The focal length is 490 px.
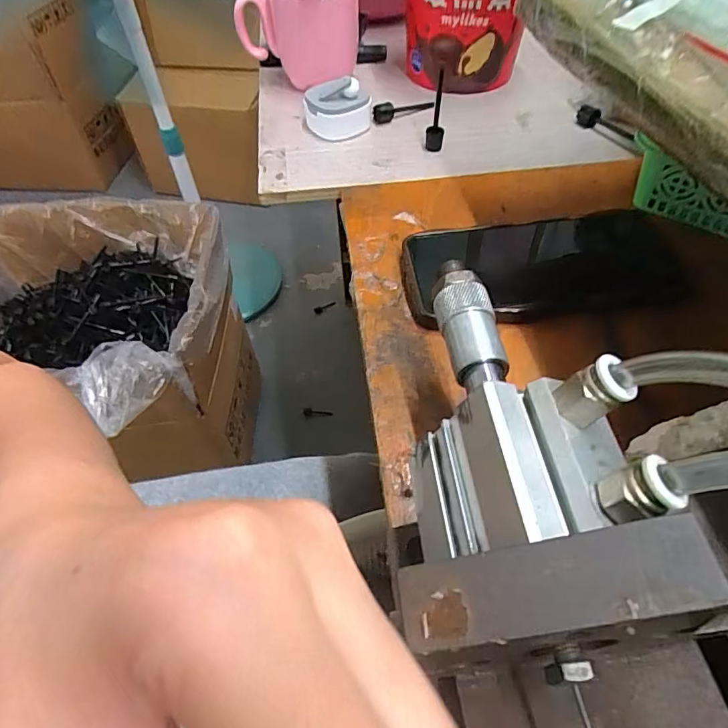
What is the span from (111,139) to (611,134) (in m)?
1.528

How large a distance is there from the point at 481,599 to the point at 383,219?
0.292 metres

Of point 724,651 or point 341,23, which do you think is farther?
point 341,23

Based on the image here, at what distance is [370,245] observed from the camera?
1.121 feet

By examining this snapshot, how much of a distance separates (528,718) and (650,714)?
3.5 cm

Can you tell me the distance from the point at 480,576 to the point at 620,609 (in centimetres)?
3.0

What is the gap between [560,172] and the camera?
0.389 metres

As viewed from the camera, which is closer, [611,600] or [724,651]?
[611,600]

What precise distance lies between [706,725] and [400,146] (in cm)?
41.4

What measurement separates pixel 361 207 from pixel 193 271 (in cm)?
57.7

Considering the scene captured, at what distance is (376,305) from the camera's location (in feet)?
1.010

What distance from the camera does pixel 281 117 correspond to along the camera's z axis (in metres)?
0.461

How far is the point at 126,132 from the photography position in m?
1.438

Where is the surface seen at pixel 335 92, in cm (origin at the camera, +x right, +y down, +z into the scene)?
(-2.4, -22.9, 41.6)

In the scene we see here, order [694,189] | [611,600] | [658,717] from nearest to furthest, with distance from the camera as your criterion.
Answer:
[611,600] < [658,717] < [694,189]

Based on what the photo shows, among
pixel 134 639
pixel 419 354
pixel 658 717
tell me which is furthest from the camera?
pixel 419 354

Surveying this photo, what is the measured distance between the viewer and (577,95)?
0.456 meters

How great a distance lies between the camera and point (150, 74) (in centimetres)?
89.6

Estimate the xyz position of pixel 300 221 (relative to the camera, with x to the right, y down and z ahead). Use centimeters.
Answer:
(-19.9, -44.4, 153.6)

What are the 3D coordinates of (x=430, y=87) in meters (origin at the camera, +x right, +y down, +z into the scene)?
(0.066, -0.274, 0.490)

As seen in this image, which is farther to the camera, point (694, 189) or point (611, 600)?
point (694, 189)

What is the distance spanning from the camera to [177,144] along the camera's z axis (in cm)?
101.7

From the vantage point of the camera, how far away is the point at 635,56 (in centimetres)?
20.0
